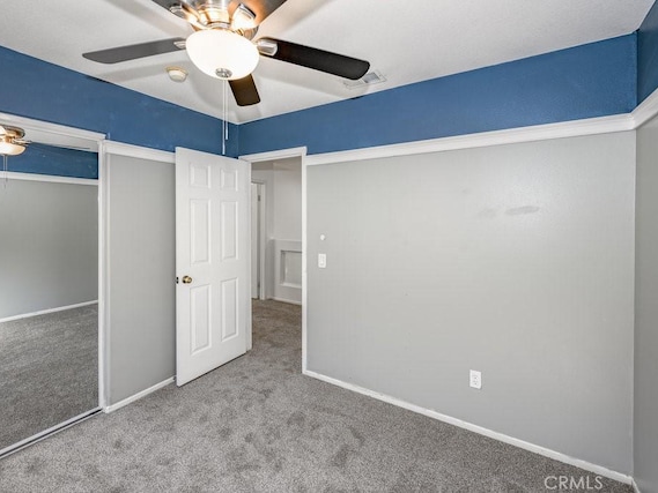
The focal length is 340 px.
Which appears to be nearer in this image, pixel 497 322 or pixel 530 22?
pixel 530 22

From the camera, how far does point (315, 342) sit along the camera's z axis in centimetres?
302

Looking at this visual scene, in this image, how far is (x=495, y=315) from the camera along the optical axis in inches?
87.0

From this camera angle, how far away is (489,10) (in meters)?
1.64

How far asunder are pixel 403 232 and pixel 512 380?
46.7 inches

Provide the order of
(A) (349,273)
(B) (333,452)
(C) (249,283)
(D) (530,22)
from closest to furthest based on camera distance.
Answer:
(D) (530,22) < (B) (333,452) < (A) (349,273) < (C) (249,283)

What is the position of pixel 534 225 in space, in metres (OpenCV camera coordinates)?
(1.23, -0.12, 2.05)

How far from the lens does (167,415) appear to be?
7.83ft

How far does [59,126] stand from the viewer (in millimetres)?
2142

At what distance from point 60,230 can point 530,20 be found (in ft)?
10.6

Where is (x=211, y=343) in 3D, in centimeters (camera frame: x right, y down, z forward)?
(-109, 89, 306)

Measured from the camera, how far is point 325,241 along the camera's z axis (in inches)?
114

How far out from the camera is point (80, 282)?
247cm

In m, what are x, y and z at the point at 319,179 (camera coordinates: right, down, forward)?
(-0.08, -0.58, 2.91)

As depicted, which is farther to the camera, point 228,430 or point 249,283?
point 249,283

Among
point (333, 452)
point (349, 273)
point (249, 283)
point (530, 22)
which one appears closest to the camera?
point (530, 22)

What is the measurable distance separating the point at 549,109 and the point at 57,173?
10.5 ft

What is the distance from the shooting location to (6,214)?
7.12ft

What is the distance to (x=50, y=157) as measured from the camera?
222cm

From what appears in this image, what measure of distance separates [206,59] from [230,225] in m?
2.20

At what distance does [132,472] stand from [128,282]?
1.29m

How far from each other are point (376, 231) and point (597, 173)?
1.36 m

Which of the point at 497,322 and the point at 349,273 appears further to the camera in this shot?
the point at 349,273
